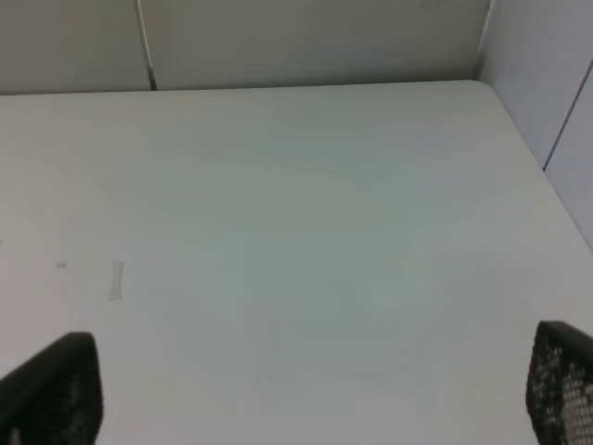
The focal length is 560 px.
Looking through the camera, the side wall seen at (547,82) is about 575 millimeters away.
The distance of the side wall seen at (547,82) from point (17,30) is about 568 millimeters.
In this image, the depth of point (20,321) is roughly 433 millimeters.
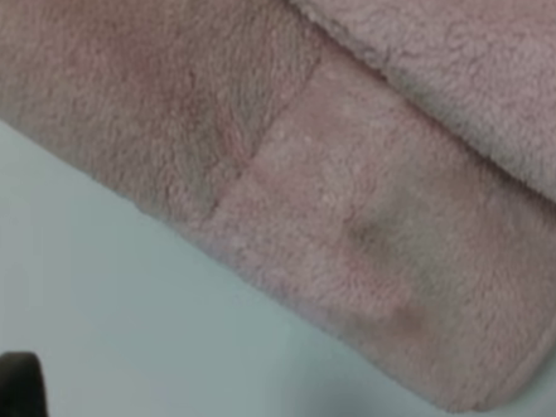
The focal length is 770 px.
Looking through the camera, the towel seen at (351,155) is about 202 millimeters away.
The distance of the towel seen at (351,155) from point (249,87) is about 32 millimeters.
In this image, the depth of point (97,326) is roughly 252 millimeters.
